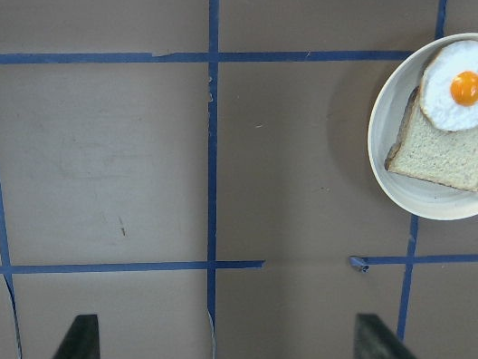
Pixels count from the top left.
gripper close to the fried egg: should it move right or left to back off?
Left.
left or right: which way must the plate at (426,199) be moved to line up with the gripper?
Left.
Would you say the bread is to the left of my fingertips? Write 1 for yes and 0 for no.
0
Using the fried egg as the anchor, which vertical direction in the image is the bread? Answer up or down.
Down.
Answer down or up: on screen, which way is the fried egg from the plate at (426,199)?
Up.
